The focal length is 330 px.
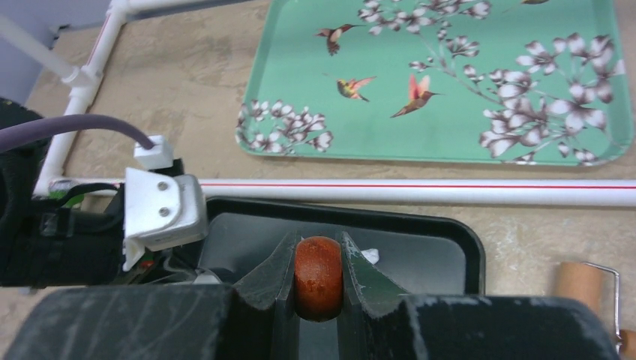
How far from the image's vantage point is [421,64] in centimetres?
42.0

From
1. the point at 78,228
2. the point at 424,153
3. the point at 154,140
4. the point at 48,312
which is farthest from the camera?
the point at 424,153

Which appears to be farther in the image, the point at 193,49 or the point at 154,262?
the point at 193,49

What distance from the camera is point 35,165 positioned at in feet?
0.597

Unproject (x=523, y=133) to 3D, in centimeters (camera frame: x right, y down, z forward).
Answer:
(22.0, -5.7, 35.5)

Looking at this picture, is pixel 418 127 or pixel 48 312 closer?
pixel 48 312

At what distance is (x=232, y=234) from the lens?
41.1 cm

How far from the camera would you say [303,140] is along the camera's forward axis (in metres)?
0.428

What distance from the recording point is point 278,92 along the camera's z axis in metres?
0.468

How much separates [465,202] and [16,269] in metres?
0.370

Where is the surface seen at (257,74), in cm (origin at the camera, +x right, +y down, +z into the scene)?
(-9.9, -16.3, 48.3)

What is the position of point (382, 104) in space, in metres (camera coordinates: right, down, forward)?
(0.074, -0.102, 0.416)

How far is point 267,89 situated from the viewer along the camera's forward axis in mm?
476

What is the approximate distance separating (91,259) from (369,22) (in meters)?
0.441

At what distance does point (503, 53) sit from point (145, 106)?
1.767 ft

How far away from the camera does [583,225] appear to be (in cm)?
31.3

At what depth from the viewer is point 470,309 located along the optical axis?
4.0cm

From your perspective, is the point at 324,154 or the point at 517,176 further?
the point at 324,154

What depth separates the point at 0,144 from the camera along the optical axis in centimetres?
12.5

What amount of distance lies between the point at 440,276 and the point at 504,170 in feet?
0.438

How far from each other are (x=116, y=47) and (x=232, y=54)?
0.890 feet

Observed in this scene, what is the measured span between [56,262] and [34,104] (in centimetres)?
59.7

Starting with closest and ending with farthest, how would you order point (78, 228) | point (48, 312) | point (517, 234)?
point (48, 312) → point (78, 228) → point (517, 234)
